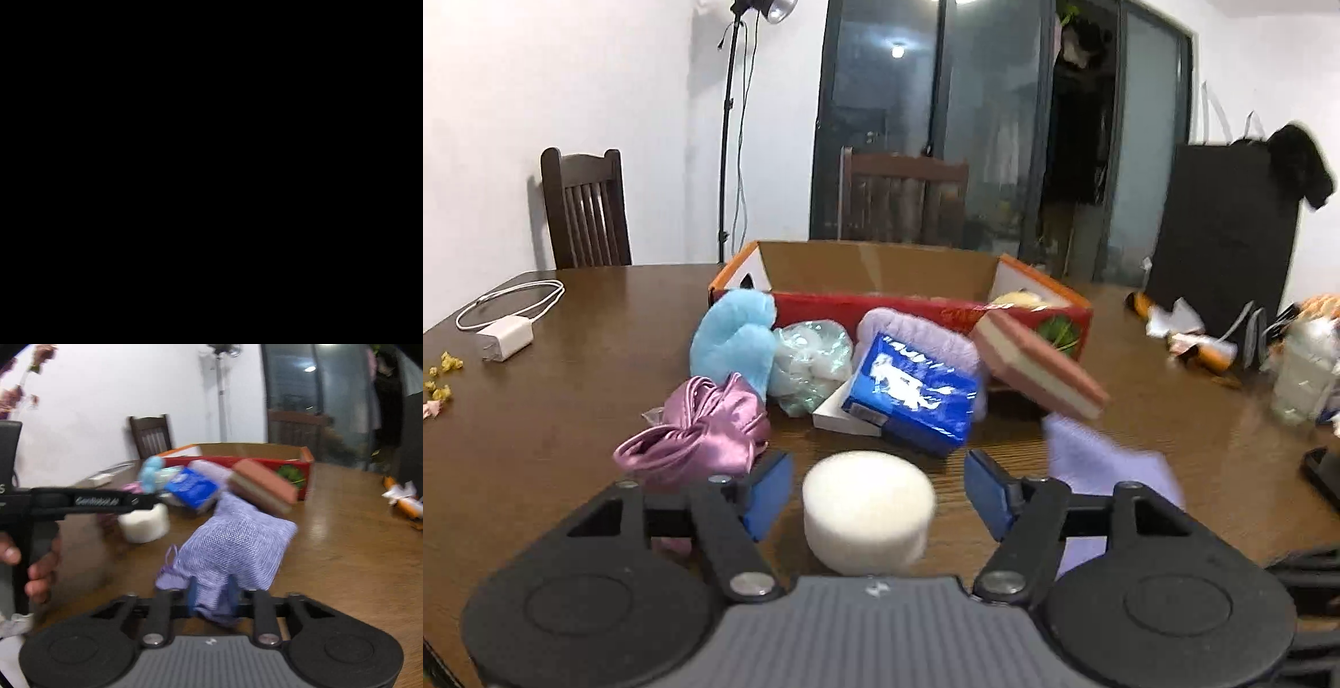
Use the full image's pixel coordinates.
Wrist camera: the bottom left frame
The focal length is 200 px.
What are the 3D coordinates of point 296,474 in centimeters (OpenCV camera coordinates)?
(14.3, -10.2, 30.0)

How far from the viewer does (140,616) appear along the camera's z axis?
0.270 ft

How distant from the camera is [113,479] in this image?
0.57 meters

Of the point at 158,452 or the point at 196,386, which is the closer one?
the point at 158,452

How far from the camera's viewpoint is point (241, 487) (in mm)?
271

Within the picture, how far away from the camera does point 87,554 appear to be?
228 mm

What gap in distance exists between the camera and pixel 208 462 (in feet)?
1.05

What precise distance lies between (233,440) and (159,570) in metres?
1.95

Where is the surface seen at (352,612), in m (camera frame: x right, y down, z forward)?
(0.121, 0.067, 0.128)

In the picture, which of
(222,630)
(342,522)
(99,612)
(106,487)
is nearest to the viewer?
(99,612)

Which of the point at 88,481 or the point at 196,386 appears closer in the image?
the point at 88,481

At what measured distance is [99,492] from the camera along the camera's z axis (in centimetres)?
13.0

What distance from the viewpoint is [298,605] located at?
0.261 feet

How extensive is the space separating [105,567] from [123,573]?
0.101ft

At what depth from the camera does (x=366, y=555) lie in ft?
0.60

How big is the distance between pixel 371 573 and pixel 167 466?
38.8cm

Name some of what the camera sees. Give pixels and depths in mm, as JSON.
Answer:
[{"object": "lilac woven pouch", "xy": [233, 539], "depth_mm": 137}]

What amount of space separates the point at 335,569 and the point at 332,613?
13.4 cm
